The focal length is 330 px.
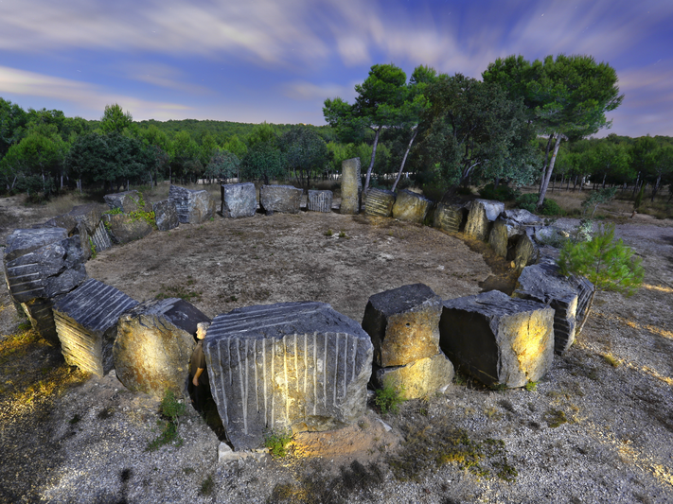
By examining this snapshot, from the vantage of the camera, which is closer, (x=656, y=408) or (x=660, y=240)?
(x=656, y=408)

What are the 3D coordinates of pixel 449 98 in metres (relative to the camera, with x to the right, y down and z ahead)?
(5.51, -7.57, 16.77)

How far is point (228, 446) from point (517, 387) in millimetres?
3816

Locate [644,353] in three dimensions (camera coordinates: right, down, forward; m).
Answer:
(5.02, 1.66, 5.72)

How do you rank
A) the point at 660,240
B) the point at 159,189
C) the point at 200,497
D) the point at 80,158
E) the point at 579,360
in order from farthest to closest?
the point at 159,189 → the point at 80,158 → the point at 660,240 → the point at 579,360 → the point at 200,497

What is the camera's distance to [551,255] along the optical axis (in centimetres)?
747

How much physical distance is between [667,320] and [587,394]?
391cm

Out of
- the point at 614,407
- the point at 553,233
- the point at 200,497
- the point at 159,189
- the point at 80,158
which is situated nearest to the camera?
the point at 200,497

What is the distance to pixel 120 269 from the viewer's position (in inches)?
335

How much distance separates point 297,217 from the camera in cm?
1517

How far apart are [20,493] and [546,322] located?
20.2 ft

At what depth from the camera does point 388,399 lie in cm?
426

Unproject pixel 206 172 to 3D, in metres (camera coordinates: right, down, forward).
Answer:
(-12.89, -7.85, 32.47)

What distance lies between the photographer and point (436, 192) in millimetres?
22851

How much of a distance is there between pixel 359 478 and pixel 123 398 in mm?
3100

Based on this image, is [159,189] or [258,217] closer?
[258,217]

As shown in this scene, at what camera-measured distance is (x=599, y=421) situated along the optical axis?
4211mm

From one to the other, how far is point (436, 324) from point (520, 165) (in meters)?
15.0

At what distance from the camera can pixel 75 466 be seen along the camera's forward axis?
3235 mm

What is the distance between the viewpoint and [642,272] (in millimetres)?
6725

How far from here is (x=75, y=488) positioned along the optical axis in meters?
3.02

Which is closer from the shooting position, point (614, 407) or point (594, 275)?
point (614, 407)

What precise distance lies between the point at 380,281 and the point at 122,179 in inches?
950
